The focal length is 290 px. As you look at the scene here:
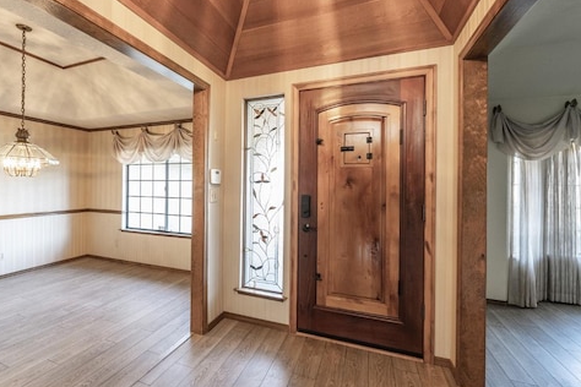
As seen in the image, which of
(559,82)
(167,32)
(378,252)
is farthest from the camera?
(559,82)

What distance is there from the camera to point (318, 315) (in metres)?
2.63

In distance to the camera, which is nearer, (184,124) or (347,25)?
(347,25)

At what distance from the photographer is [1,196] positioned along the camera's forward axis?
12.9 feet

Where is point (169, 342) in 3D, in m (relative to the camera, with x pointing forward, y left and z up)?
(2.45, 1.05, -1.28)

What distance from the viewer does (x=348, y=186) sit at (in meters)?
2.54

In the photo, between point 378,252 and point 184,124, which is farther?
point 184,124

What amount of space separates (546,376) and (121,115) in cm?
551

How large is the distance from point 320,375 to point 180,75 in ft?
8.09

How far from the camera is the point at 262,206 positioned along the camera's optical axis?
283cm

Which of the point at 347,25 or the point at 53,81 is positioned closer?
the point at 347,25

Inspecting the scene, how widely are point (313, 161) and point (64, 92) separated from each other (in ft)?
12.8

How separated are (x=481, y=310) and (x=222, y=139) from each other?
2.42 meters

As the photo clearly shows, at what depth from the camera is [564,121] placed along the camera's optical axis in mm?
3904

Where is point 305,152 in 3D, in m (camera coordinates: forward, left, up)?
(2.64, -0.12, 0.36)

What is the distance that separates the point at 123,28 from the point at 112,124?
3.77 meters

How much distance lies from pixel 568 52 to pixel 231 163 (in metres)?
3.20

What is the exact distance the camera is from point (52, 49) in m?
3.01

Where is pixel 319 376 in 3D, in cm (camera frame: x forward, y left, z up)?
(212, -19, -128)

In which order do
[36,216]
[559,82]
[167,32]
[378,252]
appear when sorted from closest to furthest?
[167,32] < [378,252] < [559,82] < [36,216]

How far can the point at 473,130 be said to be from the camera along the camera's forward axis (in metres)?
2.07

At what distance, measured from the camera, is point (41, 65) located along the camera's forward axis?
3334 mm

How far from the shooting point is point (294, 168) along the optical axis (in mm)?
2642
